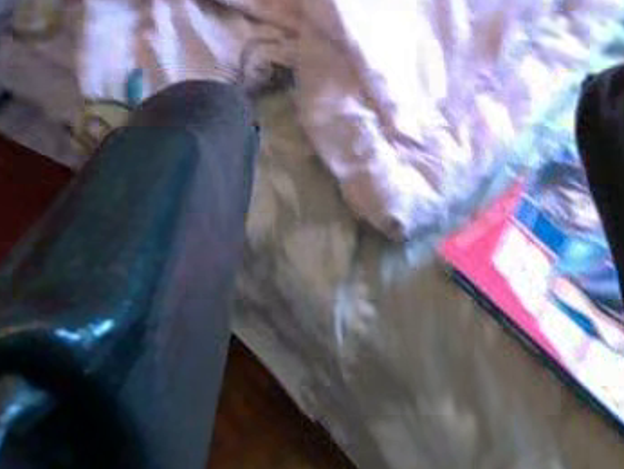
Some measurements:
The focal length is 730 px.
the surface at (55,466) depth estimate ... 6.7 centimeters
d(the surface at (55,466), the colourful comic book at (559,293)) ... 37.3 centimeters
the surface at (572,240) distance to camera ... 42.0 centimeters
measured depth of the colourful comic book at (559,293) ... 40.3 centimeters
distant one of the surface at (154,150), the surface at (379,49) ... the surface at (379,49)
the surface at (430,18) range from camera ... 51.4 centimeters
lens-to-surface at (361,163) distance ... 45.9 centimeters
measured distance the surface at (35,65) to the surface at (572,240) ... 45.0 centimeters
